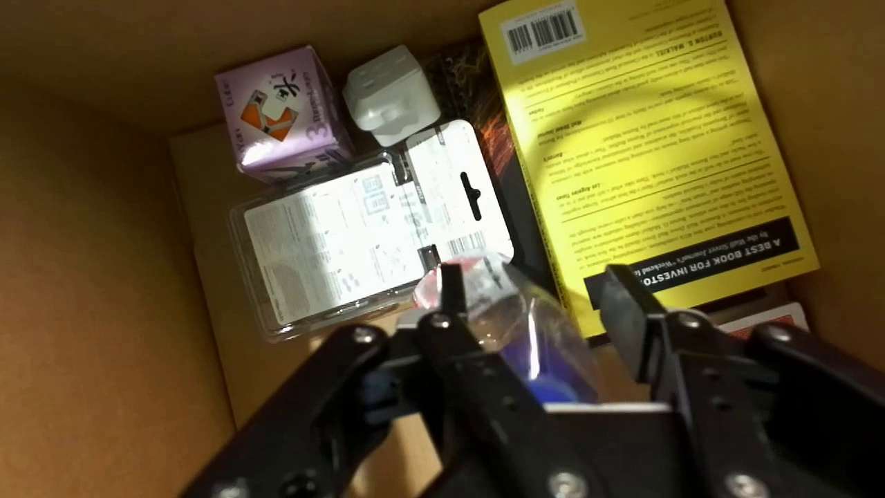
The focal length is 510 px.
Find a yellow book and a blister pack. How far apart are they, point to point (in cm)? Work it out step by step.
Yellow book: at (649, 166), depth ≈ 29.8 cm
Blister pack: at (345, 234), depth ≈ 33.3 cm
Gap in the image plane ≈ 19.0 cm
Depth gap = 33.3 - 29.8 = 3.5 cm
Distance = √(gap in the image plane² + depth gap²) = √(19.0² + 3.5²) = 19.3 cm
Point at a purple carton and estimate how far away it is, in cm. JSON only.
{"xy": [284, 115], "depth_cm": 29.7}
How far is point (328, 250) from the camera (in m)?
0.334
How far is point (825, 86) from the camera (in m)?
0.244
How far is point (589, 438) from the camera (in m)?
0.090
